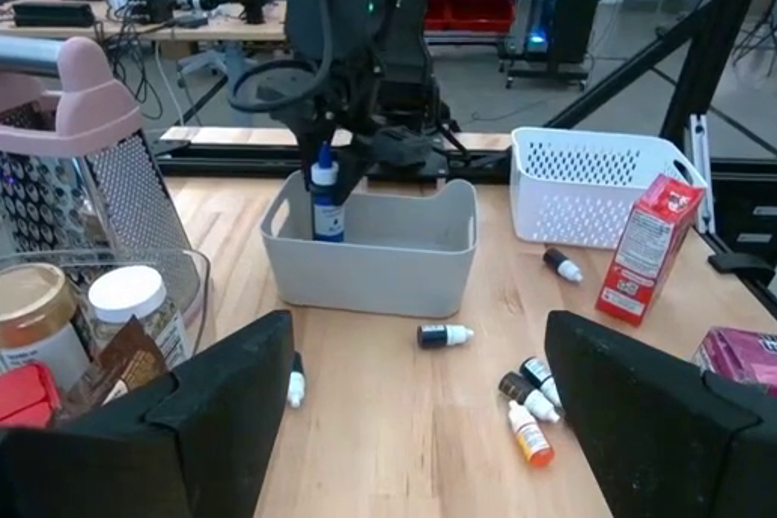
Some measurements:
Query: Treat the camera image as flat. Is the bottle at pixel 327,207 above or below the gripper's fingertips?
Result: Above.
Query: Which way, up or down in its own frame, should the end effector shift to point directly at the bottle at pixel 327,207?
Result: Down.
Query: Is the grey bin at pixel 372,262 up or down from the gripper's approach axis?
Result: Down.
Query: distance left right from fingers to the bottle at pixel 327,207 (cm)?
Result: Left: 6cm.
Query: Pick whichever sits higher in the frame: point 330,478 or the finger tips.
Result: The finger tips.
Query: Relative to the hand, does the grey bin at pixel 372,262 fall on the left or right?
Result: Left.
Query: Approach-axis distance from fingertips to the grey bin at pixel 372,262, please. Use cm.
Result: 29cm.
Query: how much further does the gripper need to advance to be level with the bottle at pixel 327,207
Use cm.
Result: 35cm.
